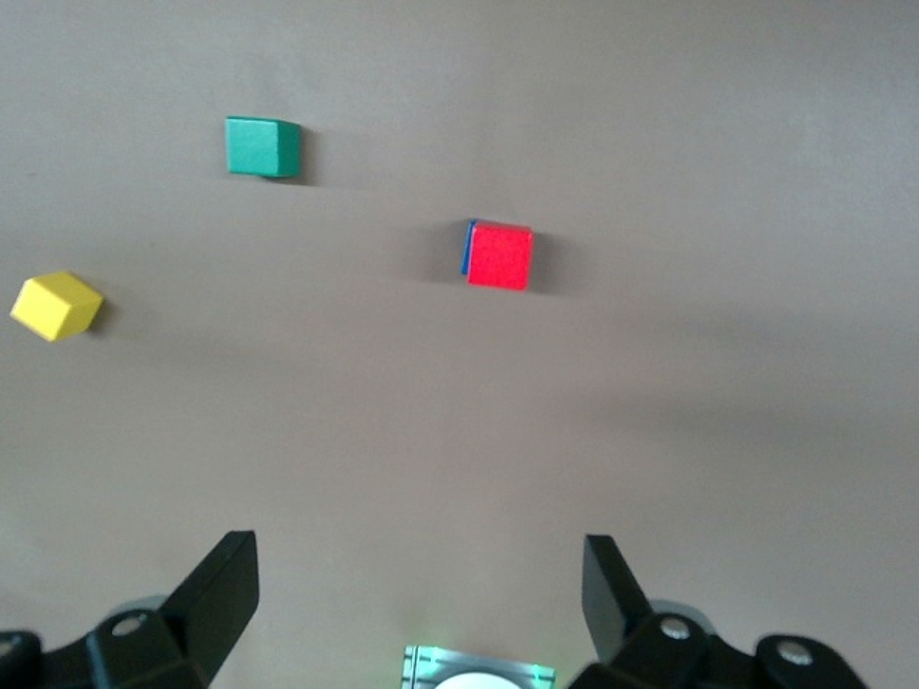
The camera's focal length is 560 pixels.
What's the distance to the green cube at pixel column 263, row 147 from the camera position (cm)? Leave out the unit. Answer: 49.6
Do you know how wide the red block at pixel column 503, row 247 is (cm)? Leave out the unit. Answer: 5.0
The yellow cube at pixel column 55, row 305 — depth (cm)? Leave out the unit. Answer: 56.1
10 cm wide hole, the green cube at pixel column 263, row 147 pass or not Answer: Yes
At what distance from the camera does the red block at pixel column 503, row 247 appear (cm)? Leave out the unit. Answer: 46.8
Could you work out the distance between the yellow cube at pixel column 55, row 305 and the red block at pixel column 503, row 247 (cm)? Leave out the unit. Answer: 46.1
